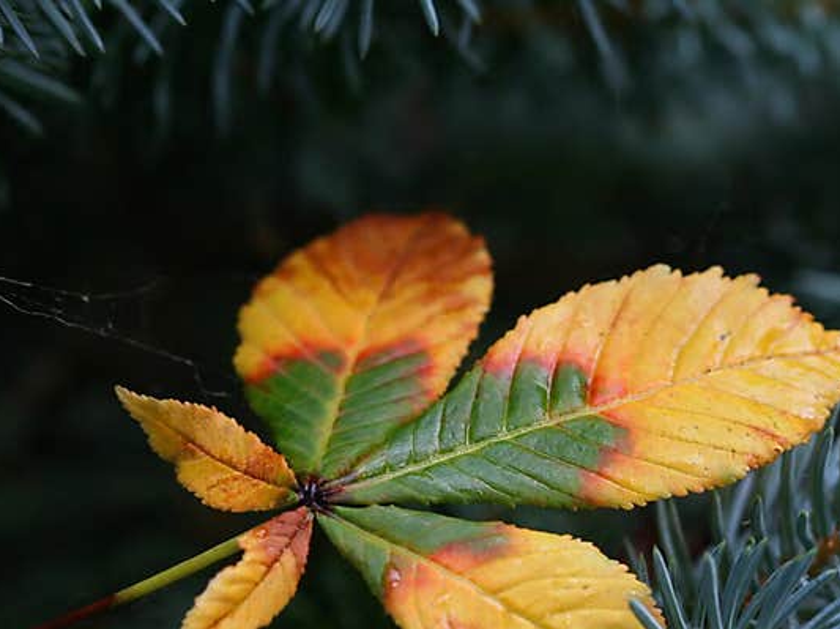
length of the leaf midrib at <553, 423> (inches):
4
